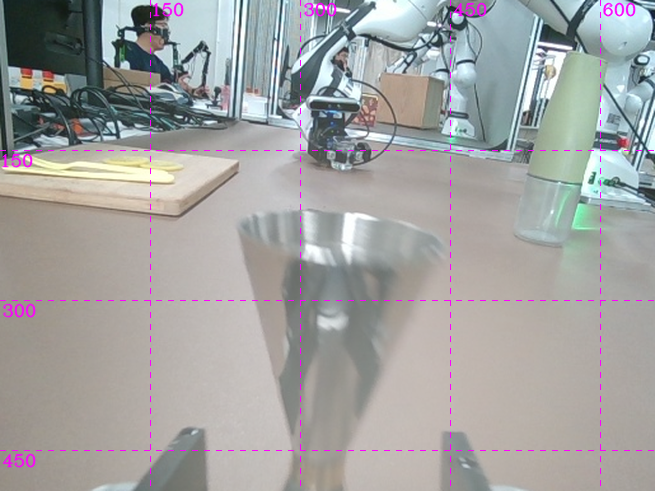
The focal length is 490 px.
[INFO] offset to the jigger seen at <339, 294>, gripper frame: right by 1cm, up by 6cm, back by 5cm
